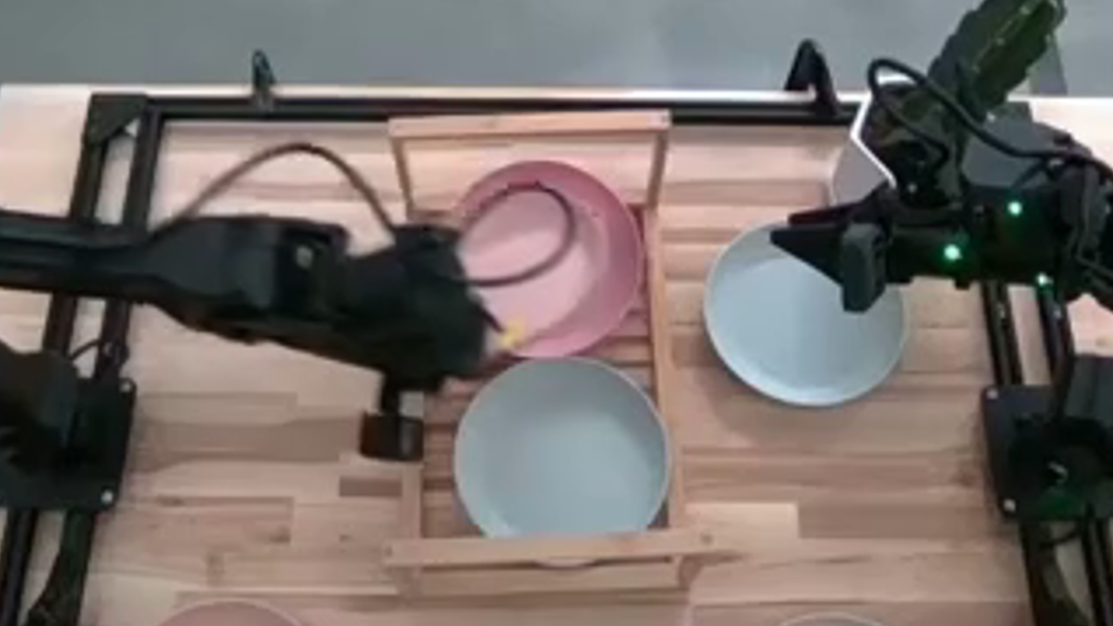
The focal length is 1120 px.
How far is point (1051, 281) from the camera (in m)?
0.753
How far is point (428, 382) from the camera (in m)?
0.847
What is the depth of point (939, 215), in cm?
77.5
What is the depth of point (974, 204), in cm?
78.1
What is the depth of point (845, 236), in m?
0.749
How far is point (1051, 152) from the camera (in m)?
0.692
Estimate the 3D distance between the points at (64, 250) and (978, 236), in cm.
59.6
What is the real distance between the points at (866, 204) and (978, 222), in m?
0.101
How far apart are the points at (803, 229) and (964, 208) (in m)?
0.114
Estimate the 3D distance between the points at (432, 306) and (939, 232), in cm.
35.8
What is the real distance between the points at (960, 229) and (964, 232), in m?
0.003
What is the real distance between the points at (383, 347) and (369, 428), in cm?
7.8
